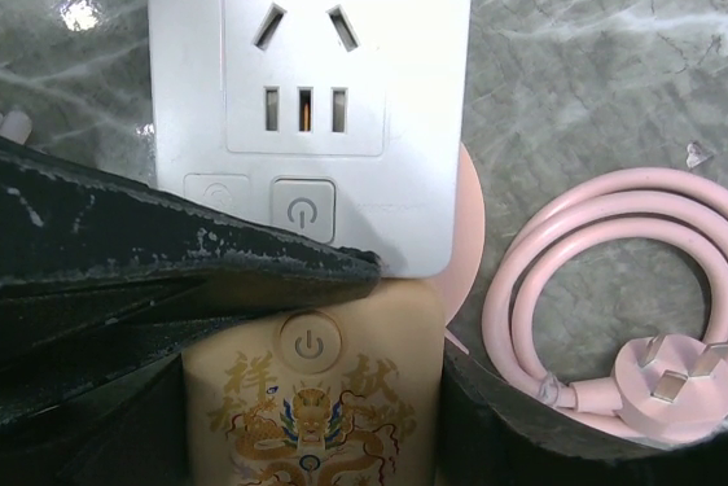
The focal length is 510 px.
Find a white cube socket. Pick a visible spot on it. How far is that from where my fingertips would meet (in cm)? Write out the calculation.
Where the fingertips would meet: at (316, 339), depth ≈ 14.9 cm
White cube socket: at (308, 84), depth ≈ 9.4 cm
Forward = object depth - fingertip depth = 9.4 - 14.9 = -5.5 cm
Right of the fingertips ≈ 0.1 cm
Down from the fingertips ≈ -5.4 cm
Straight-line distance = √(forward² + right² + down²) = √((-5.5)² + 0.1² + (-5.4)²) = 7.7 cm
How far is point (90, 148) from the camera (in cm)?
18.7
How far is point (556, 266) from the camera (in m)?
0.18
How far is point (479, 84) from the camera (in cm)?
17.4
